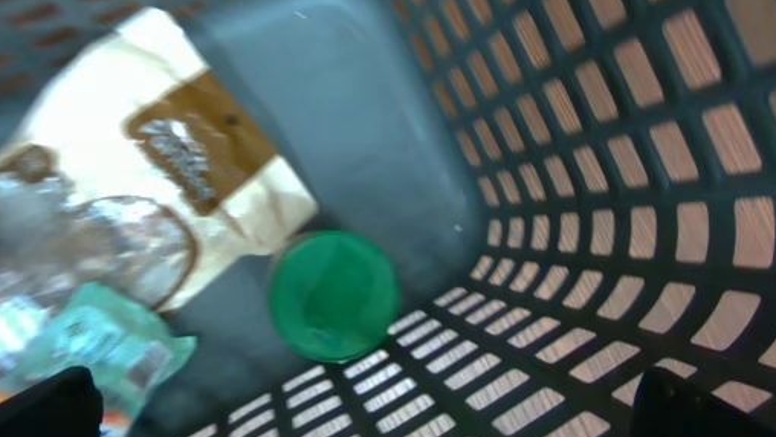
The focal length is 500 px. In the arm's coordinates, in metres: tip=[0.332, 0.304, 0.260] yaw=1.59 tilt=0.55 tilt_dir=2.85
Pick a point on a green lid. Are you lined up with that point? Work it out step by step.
Green lid: at (335, 301)
Where the gripper would land: (281, 307)
Gap right in the picture ≈ 0.026 m
Gap up in the picture ≈ 0.003 m
Picture right, in the arm's axes = (cos(yaw), sin(yaw)) = (cos(1.59), sin(1.59)) = (-0.019, 1.000)
Picture up, in the arm's axes = (-sin(yaw), cos(yaw)) = (-1.000, -0.019)
Move = gap right · picture right + gap up · picture up = 0.026 · (-0.019, 1.000) + 0.003 · (-1.000, -0.019) = (-0.003, 0.026) m
Goal = tip + move = (0.332, 0.304) + (-0.003, 0.026) = (0.329, 0.330) m
Distance to move = √((-0.003)² + 0.026²) = 0.026 m
Lined up (within 0.02 m)? 0.026 ≥ 0.02, so no
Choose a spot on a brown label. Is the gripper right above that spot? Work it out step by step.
Brown label: at (193, 130)
Where the gripper would land: (281, 307)
Gap right in the picture ≈ -0.051 m
Gap up in the picture ≈ 0.099 m
Picture right, in the arm's axes = (cos(yaw), sin(yaw)) = (cos(1.59), sin(1.59)) = (-0.019, 1.000)
Picture up, in the arm's axes = (-sin(yaw), cos(yaw)) = (-1.000, -0.019)
Move = gap right · picture right + gap up · picture up = -0.051 · (-0.019, 1.000) + 0.099 · (-1.000, -0.019) = (-0.098, -0.053) m
Goal = tip + move = (0.332, 0.304) + (-0.098, -0.053) = (0.234, 0.251) m
Distance to move = √((-0.098)² + (-0.053)²) = 0.111 m
Lined up (within 0.02 m)? 0.111 ≥ 0.02, so no
